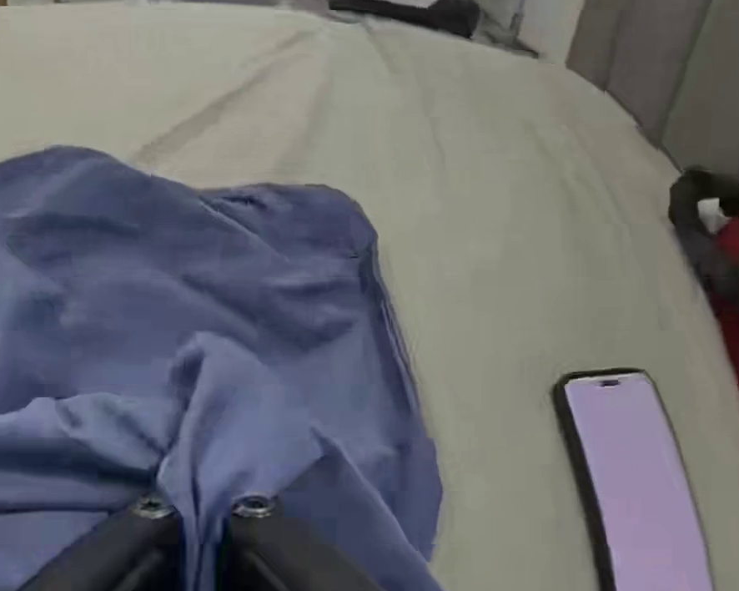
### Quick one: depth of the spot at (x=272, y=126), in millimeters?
372 mm

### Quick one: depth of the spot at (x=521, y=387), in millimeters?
247 mm

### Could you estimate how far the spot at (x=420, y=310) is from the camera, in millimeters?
266 mm

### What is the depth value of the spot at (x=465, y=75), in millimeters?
592 mm

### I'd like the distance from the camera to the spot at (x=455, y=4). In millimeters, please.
1910 mm

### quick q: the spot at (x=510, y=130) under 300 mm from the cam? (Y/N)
N

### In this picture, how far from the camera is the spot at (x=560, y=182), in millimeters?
424 mm

